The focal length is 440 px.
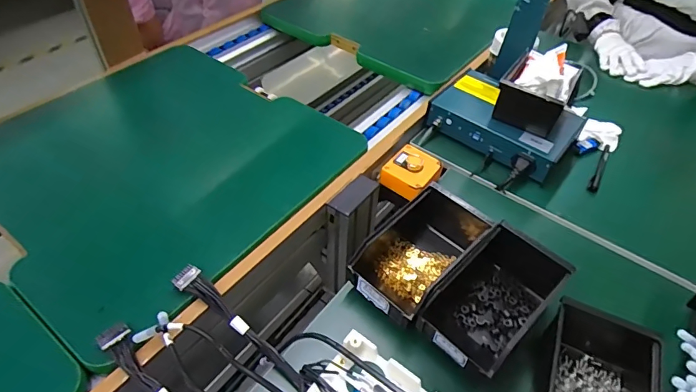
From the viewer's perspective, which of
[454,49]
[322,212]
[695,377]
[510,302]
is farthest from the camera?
[454,49]

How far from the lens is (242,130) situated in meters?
0.841

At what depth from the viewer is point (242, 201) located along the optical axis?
82.0 cm

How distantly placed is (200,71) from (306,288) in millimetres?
490

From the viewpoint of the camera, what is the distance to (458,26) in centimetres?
189.7

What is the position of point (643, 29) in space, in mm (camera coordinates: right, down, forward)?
(670, -378, 994)

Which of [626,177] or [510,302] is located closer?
[510,302]

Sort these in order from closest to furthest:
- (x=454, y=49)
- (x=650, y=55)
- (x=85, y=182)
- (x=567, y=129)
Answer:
(x=567, y=129), (x=85, y=182), (x=650, y=55), (x=454, y=49)

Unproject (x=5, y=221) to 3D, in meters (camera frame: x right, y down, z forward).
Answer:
(-0.577, 0.044, 0.739)

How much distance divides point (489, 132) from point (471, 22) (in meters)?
1.322

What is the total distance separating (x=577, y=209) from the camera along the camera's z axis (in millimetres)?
700

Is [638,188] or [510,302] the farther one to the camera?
[638,188]

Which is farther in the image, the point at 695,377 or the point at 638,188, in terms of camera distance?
the point at 638,188

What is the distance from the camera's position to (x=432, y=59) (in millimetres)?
2029

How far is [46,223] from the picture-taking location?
805 mm

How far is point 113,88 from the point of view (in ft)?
2.678

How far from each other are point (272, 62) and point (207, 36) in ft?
0.503

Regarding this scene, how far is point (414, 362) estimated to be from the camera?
519 millimetres

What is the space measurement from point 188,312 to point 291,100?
17.17 inches

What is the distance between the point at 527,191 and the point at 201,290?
515 millimetres

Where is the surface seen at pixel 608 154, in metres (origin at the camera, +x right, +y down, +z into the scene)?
(0.462, -0.074, 0.780)

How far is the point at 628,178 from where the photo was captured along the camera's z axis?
75.8 centimetres

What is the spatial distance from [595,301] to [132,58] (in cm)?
88.5
